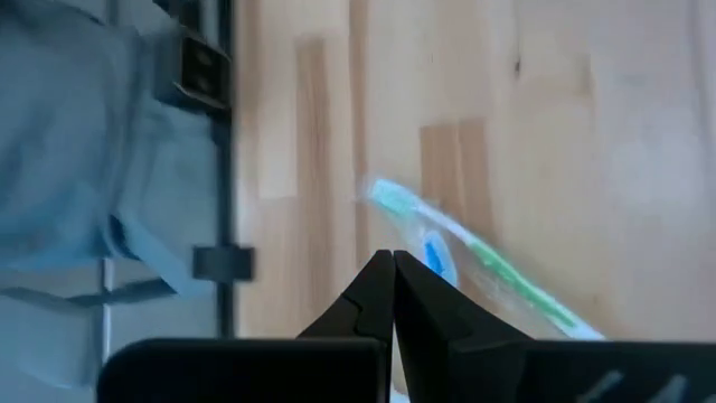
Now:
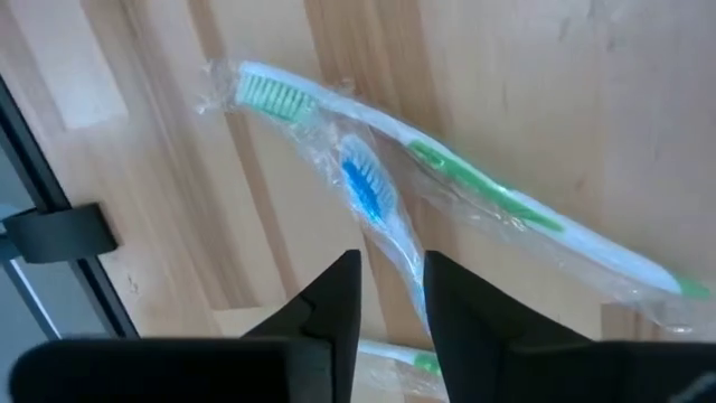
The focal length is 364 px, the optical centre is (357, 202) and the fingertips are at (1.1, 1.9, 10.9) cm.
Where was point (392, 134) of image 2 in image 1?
[459, 236]
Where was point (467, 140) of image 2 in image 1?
[512, 251]
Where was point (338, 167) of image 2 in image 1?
[421, 248]
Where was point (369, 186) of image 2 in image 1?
[439, 261]
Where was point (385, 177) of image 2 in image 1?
[450, 261]
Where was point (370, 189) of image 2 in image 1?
[439, 263]
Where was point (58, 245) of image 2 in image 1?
[216, 270]
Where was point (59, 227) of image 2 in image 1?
[224, 258]
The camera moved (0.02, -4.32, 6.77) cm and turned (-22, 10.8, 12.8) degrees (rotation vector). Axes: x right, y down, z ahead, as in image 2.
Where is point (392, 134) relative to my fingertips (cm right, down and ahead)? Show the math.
Same point in image 1: (459, 236)
Lens distortion: small
Without the rotation = (459, 236) rotated by (22, -10.8, -12.8) degrees = (380, 79)
Shift in y = 79 - 134 = -55 px
Pixels from centre = 79 - 202 = -123 px
Depth = (focal length · move down - pixels from centre · move ahead) / shift = (364 · (-4.32) - (-123) · 6.77) / (-55) = (-1572.48 - (-832.71)) / (-55) = -739.77 / (-55) = 13.5 cm
Right of the camera = (x - centre x) · depth / focal length = (392 - 357) · 13.5 / 364 = 1.3 cm
Down from the camera = (y - centre y) · depth / focal length = (134 - 202) · 13.5 / 364 = -2.5 cm
Offset = (right, down, depth) - fingertips = (1.3, -2.5, 13.5) - (1.1, 1.9, 10.9) = (0.2, -4.4, 2.6) cm
Between the fingers? no
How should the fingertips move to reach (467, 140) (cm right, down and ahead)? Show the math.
Same point in image 1: (512, 251)
Lens distortion: small
Without the rotation = (512, 251) rotated by (22, -10.8, -12.8) degrees = (431, 83)
Shift in y = 83 - 140 = -57 px
Pixels from centre = 83 - 202 = -119 px
Depth = (focal length · move down - pixels from centre · move ahead) / shift = (364 · (-4.32) - (-119) · 6.77) / (-57) = (-1572.48 - (-805.63)) / (-57) = -766.85 / (-57) = 13.5 cm
Right of the camera = (x - centre x) · depth / focal length = (467 - 357) · 13.5 / 364 = 4.1 cm
Down from the camera = (y - centre y) · depth / focal length = (140 - 202) · 13.5 / 364 = -2.3 cm
Offset = (right, down, depth) - fingertips = (4.1, -2.3, 13.5) - (1.1, 1.9, 10.9) = (3.0, -4.2, 2.6) cm
Between the fingers? no
